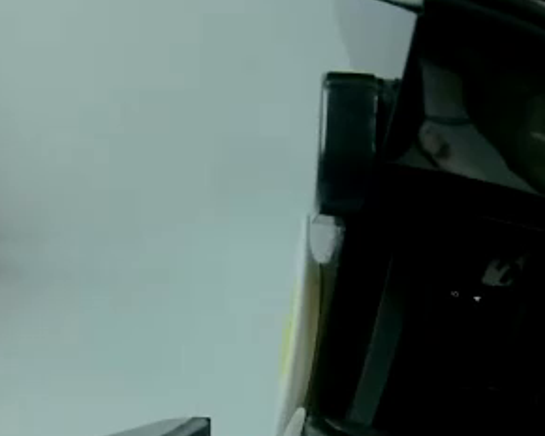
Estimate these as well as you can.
the surface at (247, 62) camera distance	68 cm.
est. distance the surface at (79, 185) to the surface at (213, 333)	67 cm.
the surface at (275, 81) distance from viewpoint	69 cm.
viewer distance to the surface at (213, 333)	81 cm.
the surface at (275, 81) to the surface at (113, 331) dist	88 cm.
the surface at (96, 346) camera range	74 cm.
the surface at (79, 185) z-depth	85 cm.
range to the surface at (113, 331)	80 cm.
